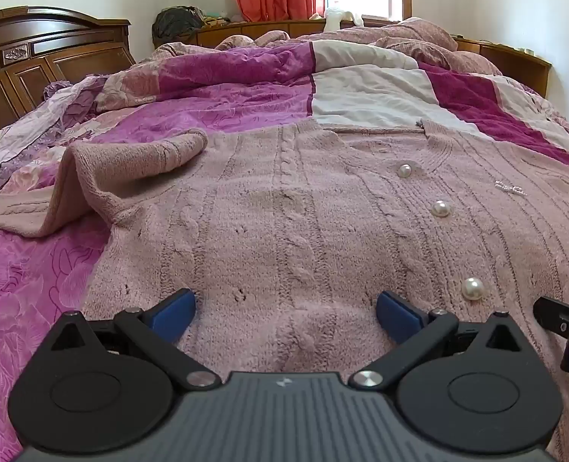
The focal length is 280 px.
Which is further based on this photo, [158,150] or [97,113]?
[97,113]

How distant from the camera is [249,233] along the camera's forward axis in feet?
0.58

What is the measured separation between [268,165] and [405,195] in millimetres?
128

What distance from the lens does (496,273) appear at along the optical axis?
0.13 metres

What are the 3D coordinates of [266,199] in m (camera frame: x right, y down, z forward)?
(-0.013, -0.023, 0.206)

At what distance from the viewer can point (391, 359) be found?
66mm

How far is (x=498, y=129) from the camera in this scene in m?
0.35

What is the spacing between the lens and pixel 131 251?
16.5 cm

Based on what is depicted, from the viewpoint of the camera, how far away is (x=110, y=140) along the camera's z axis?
0.42 meters

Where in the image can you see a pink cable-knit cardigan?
(305, 218)

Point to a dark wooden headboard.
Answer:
(40, 67)

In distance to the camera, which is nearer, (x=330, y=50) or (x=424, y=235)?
(x=424, y=235)

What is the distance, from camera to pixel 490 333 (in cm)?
6.7

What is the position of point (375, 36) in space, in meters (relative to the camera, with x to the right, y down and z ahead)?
(0.352, -0.752, 0.866)

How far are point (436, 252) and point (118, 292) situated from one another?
187 millimetres

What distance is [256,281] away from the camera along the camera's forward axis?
151mm

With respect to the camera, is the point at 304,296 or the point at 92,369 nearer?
the point at 92,369

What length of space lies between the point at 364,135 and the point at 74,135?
62.3 centimetres

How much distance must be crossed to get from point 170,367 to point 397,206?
179 mm
